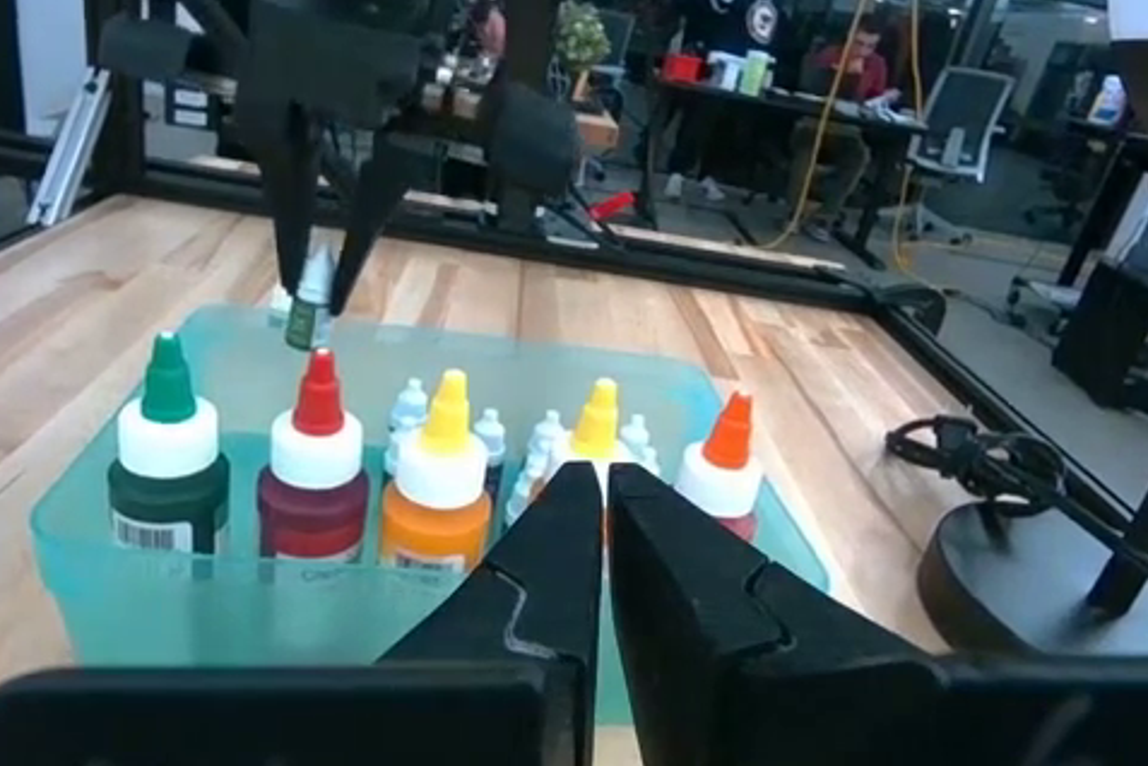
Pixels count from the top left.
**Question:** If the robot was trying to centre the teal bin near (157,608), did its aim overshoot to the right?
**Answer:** yes

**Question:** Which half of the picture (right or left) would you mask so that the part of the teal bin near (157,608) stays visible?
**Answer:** right

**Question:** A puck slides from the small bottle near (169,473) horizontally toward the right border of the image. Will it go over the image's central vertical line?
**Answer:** yes

